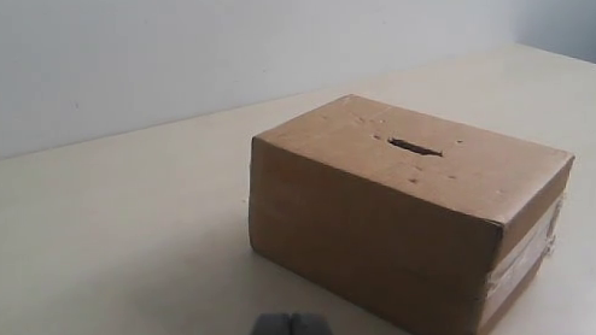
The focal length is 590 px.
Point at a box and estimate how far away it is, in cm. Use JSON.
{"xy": [419, 215], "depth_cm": 37.1}
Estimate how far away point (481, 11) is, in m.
0.977
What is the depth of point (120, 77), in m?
0.670
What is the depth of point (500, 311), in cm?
41.2
